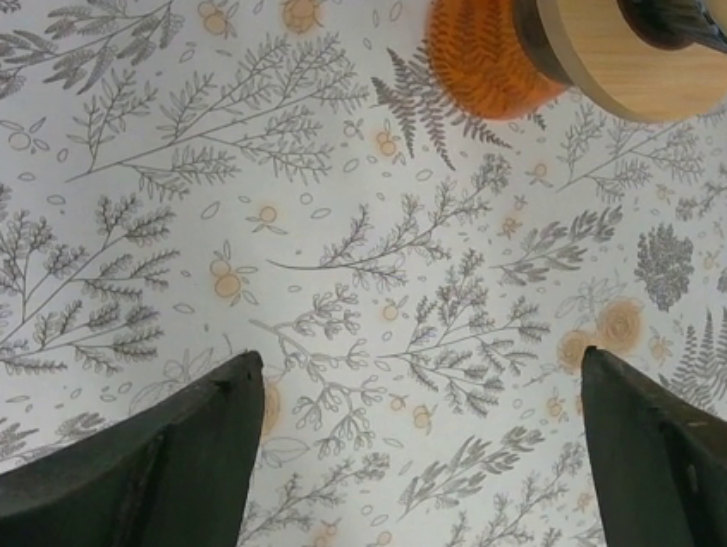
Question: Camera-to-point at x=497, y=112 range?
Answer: about 39.2cm

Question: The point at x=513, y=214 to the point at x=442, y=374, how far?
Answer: about 10.9cm

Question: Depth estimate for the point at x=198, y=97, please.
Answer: about 34.4cm

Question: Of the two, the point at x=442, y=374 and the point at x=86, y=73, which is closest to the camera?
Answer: the point at x=86, y=73

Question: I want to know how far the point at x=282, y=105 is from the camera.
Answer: about 36.0cm

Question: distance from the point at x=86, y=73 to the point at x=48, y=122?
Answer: about 2.9cm

